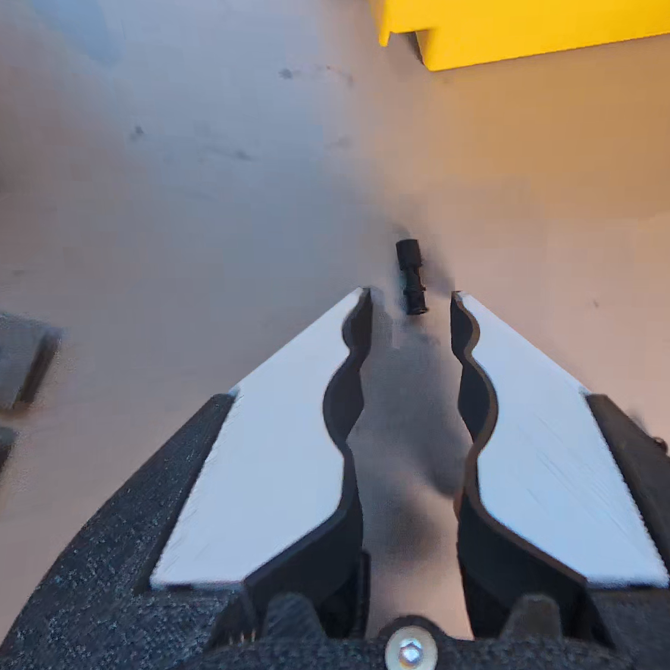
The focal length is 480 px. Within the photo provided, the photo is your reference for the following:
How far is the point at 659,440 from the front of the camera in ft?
0.452

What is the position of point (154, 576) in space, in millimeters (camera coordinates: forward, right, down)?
(68, -22, 32)

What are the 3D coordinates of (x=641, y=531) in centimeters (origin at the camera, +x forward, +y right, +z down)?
(6.1, 4.4, 2.8)

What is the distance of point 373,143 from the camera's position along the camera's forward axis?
0.527 ft

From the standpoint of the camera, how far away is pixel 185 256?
0.160 metres

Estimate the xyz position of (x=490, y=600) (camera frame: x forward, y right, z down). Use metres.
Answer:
(0.142, 0.050, 0.083)

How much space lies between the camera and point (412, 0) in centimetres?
11.8

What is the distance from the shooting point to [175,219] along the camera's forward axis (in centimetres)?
16.2

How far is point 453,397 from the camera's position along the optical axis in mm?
151

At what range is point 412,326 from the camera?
15.4cm

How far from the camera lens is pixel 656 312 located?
0.489ft

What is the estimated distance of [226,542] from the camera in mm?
70
